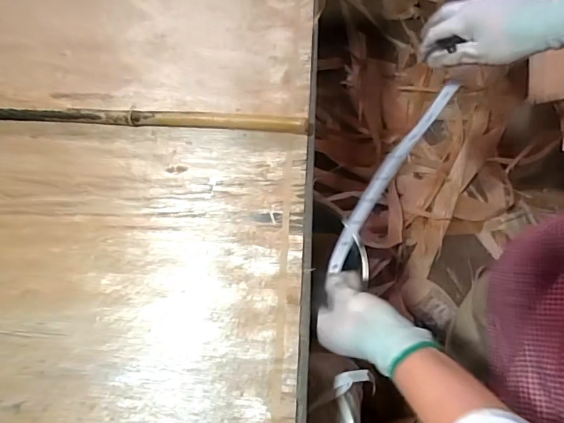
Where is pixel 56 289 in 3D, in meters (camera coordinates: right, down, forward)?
(-0.229, 0.078, 0.473)

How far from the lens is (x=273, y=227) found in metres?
0.479

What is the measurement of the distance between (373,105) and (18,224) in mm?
1144

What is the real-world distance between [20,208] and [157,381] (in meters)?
0.246

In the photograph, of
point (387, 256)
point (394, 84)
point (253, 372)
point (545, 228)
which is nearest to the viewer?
point (253, 372)

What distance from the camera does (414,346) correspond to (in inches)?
15.57

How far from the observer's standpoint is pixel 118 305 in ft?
1.519

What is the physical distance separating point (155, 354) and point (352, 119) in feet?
3.542

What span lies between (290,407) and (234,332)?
0.285 ft

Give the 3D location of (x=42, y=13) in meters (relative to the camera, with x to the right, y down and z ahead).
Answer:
(-0.308, -0.256, 0.575)

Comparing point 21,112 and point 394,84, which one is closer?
point 21,112

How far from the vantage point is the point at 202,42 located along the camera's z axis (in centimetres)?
54.4

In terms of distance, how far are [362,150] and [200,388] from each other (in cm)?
98.2

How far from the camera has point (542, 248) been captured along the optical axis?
0.590 metres

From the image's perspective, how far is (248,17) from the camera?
549 mm

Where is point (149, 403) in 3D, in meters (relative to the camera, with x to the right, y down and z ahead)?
(-0.122, 0.177, 0.433)

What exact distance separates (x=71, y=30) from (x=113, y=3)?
6.4 cm

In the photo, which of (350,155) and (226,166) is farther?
(350,155)

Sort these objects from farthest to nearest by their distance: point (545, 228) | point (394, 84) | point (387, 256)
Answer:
point (394, 84) > point (387, 256) > point (545, 228)

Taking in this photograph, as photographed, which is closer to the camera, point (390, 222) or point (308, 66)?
point (308, 66)

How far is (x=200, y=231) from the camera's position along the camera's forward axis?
0.480 m

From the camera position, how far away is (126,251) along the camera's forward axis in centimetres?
48.0

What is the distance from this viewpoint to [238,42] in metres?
0.543
